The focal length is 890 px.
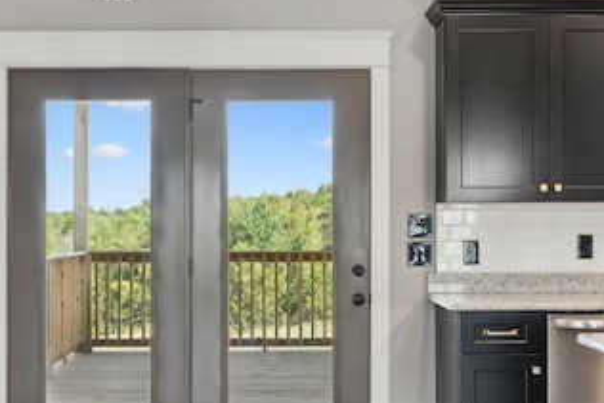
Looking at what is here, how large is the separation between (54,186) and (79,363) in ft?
3.06

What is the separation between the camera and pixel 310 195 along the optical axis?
15.1 feet

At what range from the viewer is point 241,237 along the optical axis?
4.60 meters

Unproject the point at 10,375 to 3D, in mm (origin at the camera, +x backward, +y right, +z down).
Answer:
(-4539, -1508, 900)

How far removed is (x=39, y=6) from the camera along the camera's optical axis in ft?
15.0

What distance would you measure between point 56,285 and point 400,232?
181 cm

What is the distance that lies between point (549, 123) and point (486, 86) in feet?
1.15

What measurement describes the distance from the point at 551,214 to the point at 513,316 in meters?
0.78

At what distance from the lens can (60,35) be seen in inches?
178

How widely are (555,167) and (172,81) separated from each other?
196 centimetres

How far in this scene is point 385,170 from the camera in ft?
15.1

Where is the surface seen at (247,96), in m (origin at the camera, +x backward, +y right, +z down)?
(-4.60, -0.28, -0.54)

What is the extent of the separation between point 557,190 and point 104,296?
2338 mm

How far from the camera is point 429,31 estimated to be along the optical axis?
4.65 m

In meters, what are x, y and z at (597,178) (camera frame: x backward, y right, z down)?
(-4.35, 1.43, -0.11)

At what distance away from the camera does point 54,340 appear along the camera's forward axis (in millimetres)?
4563

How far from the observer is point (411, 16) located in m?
4.65

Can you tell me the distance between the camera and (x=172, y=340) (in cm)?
456
